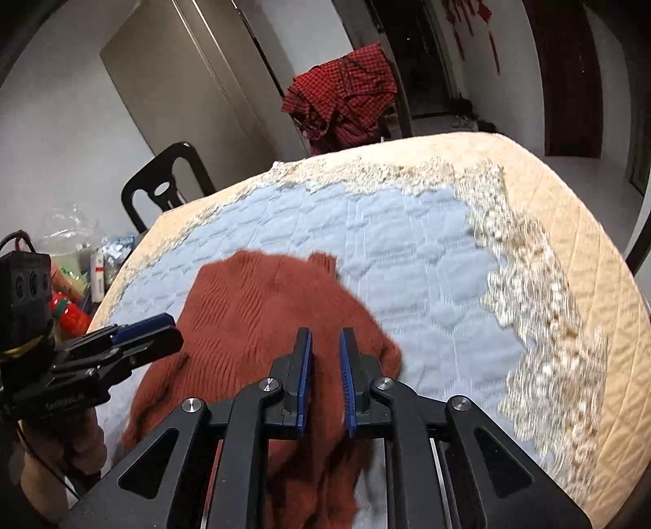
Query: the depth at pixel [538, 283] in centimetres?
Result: ~13.2 centimetres
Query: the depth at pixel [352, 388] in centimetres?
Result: ~7.6 centimetres
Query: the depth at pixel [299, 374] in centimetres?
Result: ~8.3 centimetres
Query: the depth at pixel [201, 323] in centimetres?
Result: ~19.0 centimetres
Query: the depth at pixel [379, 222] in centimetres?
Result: ~24.1 centimetres
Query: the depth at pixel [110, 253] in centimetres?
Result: ~49.8 centimetres
